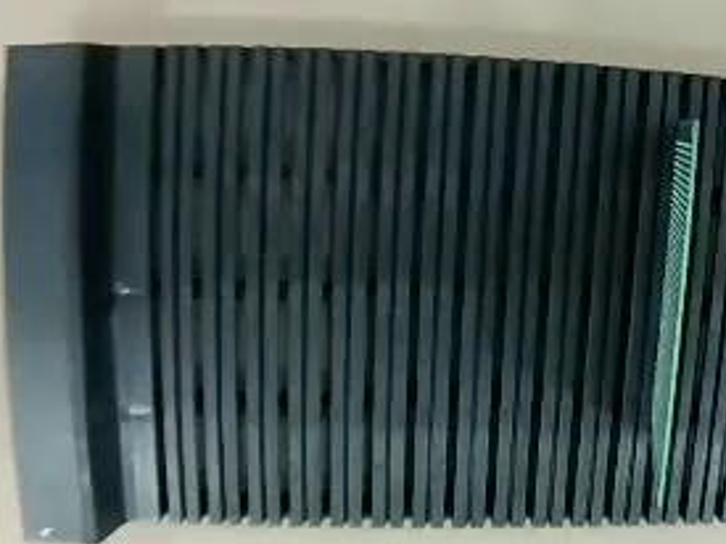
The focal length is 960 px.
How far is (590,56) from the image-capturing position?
349 millimetres

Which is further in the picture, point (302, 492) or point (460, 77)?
point (302, 492)

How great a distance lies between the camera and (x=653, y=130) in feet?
1.091

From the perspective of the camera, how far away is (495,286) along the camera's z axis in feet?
1.122

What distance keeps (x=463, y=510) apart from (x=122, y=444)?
133 mm

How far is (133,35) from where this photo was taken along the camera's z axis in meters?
0.349

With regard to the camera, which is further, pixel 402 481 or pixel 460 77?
pixel 402 481

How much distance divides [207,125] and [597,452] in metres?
0.192

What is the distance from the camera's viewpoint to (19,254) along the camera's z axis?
1.047 ft

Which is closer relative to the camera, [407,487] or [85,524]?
[85,524]

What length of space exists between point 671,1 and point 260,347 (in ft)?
0.672

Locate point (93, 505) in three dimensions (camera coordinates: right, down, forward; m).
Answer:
(-0.101, 0.084, 0.333)

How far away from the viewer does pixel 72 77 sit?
308 millimetres

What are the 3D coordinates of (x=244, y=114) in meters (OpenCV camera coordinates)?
(-0.044, -0.056, 0.336)

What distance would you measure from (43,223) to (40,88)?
0.046 metres

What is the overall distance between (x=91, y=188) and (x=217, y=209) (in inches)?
1.84

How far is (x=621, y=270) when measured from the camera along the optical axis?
341 millimetres

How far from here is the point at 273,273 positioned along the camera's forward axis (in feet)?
1.121

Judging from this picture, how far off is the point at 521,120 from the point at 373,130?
53mm

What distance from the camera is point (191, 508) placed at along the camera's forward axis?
1.168 ft

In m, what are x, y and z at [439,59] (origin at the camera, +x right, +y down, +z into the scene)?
(0.026, -0.075, 0.330)
